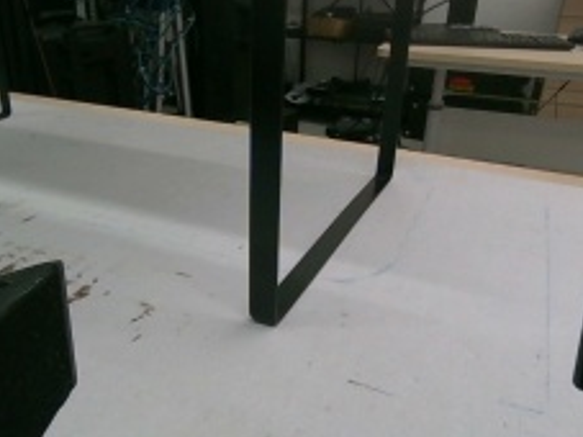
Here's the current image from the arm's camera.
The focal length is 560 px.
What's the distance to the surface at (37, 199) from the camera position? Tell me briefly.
Somewhere near 0.34 m.
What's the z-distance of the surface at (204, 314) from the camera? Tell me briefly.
0.23 m or so.
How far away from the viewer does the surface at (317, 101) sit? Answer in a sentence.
That's 3.13 m.
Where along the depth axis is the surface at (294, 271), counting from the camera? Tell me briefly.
0.27 m.
